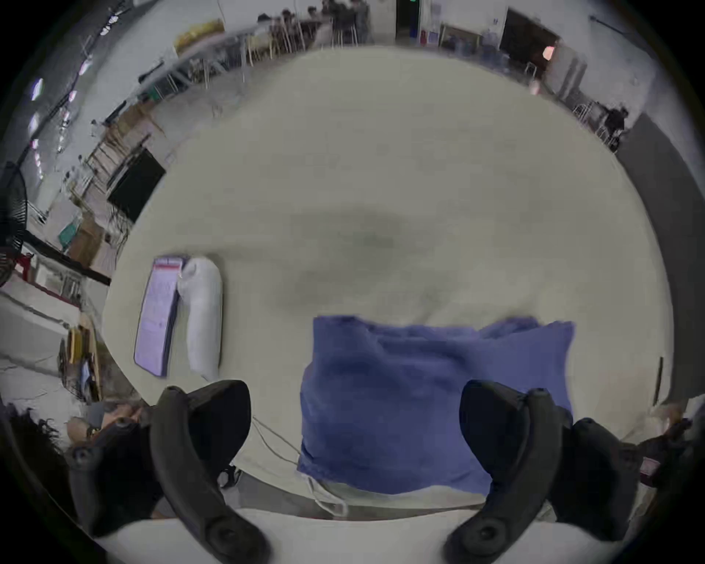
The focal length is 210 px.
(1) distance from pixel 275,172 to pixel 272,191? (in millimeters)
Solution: I'd say 45 mm.
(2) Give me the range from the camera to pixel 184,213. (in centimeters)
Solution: Close to 28.6 cm.
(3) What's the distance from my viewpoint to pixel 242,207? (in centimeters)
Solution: The camera is 27.3 cm from pixel 242,207.
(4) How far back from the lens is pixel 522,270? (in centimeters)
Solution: I'd say 21.5 cm.
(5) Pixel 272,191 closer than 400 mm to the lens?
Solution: yes
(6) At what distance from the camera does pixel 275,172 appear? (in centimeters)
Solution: The depth is 29.2 cm.
